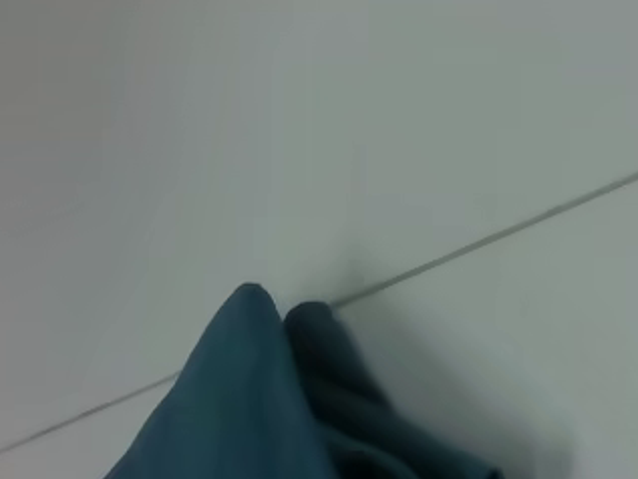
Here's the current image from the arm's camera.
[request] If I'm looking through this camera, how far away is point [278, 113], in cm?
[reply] It's 53.0 centimeters away.
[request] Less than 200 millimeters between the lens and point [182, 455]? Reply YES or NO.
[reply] NO
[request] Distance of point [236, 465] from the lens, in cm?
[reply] I'd say 41.5 centimeters.
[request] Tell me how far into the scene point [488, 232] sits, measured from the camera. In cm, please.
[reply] Close to 42.7 centimeters.
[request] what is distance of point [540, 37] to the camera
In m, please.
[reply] Around 0.450 meters.
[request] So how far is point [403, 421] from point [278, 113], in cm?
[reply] 17.4 centimeters
